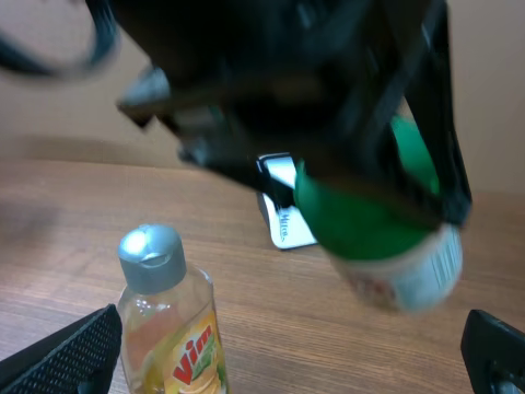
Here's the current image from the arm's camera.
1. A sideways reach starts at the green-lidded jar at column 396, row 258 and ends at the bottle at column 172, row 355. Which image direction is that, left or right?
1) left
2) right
1
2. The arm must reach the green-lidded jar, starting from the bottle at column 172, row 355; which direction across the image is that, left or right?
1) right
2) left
1
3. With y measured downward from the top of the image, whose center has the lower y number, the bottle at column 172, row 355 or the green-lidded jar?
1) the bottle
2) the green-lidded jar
2
